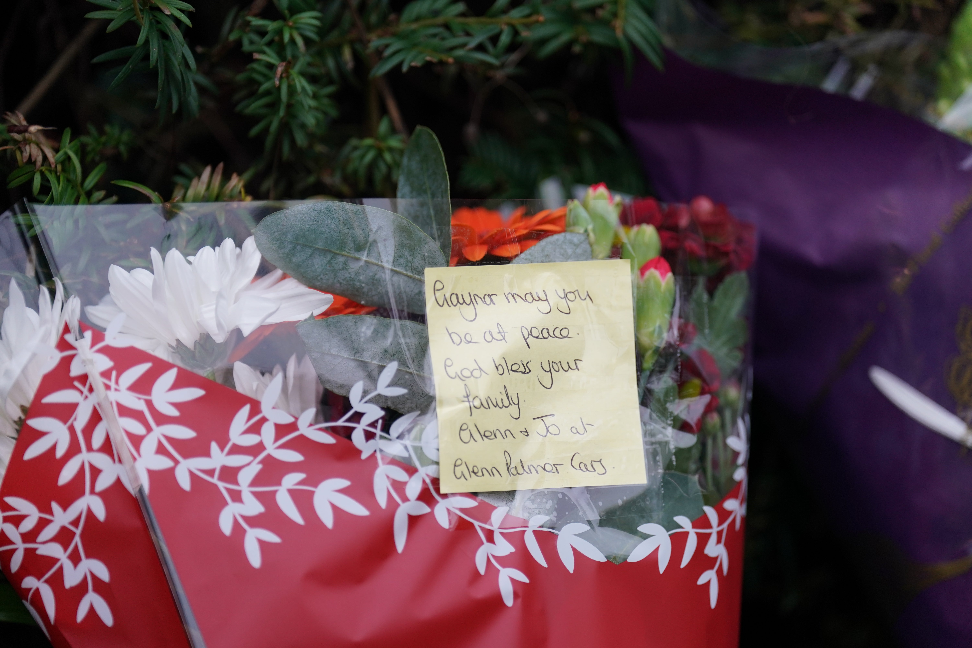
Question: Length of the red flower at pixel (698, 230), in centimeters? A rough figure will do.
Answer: ~6 cm.

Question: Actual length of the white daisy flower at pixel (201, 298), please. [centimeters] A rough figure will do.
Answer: ~8 cm.

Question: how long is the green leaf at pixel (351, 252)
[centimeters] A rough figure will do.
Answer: ~7 cm.

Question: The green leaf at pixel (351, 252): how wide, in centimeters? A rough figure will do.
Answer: ~3 cm.

